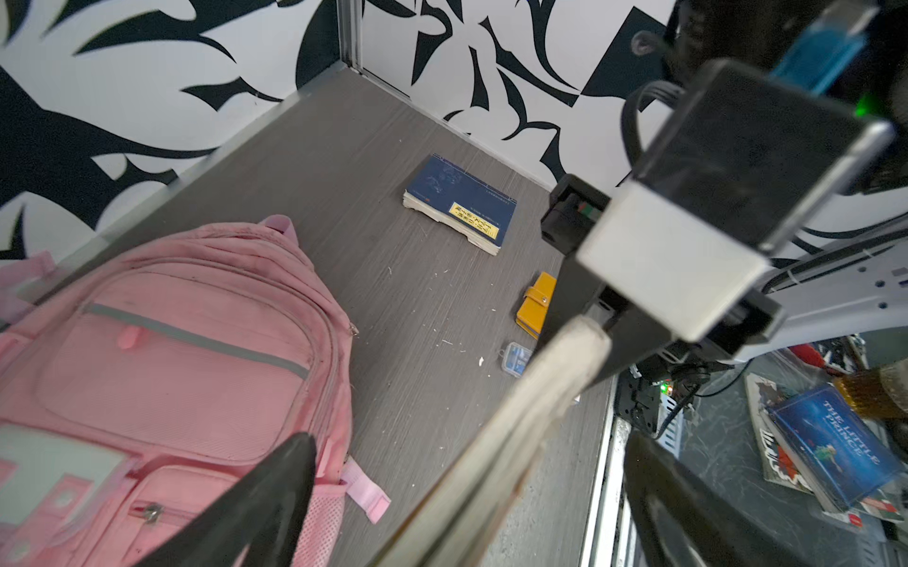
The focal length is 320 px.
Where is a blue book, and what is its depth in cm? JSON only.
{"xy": [461, 201], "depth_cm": 56.5}
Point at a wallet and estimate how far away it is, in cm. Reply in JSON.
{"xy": [537, 298], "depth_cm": 52.3}
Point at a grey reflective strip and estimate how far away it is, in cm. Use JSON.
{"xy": [200, 341], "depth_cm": 32.1}
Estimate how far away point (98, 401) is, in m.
0.29
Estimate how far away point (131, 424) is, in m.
0.29
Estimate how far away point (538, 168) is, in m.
0.72
